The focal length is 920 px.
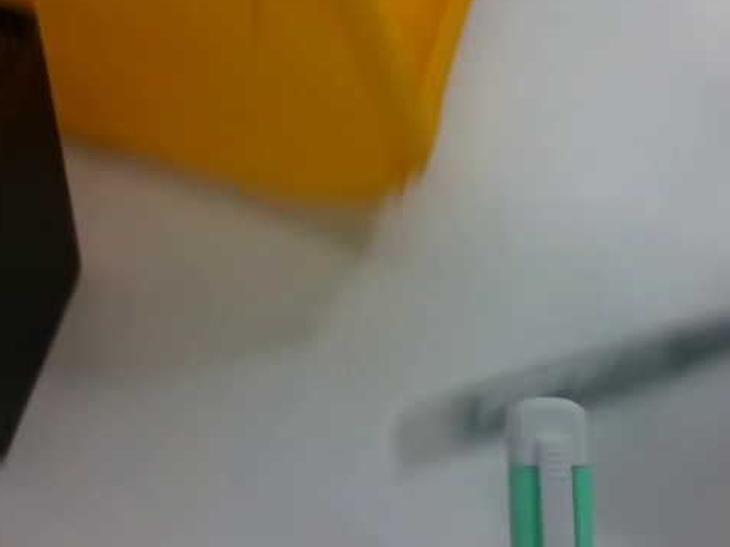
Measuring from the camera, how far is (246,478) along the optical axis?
28.7 centimetres

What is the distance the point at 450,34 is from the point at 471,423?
135 millimetres

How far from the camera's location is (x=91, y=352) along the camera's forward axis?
30.1 centimetres

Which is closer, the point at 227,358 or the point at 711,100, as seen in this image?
the point at 227,358

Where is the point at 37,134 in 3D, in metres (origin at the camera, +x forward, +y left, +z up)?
(0.233, 0.084, 0.036)

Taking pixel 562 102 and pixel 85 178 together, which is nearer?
pixel 85 178

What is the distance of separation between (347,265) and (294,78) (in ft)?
0.268

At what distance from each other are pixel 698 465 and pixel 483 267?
10.0 centimetres

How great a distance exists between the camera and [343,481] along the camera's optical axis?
0.293 meters

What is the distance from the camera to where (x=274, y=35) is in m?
0.269

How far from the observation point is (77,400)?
0.955 ft

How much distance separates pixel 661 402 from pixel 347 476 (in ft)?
0.382

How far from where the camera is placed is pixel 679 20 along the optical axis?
442 mm

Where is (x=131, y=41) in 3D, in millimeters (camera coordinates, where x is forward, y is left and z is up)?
(288, 74, 73)

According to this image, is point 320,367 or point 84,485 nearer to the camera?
point 84,485

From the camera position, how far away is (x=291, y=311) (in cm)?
32.3

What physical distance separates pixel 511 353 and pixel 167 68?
0.502 ft

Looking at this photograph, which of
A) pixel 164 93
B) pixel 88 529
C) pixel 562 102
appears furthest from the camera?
pixel 562 102

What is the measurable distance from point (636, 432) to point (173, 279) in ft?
0.551

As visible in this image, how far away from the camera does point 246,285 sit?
0.326 m

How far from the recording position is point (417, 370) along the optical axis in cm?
31.9

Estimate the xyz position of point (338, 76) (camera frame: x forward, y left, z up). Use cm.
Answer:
(27.5, 0.8, 5.9)

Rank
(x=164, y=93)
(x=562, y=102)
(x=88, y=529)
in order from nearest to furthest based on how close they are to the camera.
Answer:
(x=88, y=529), (x=164, y=93), (x=562, y=102)
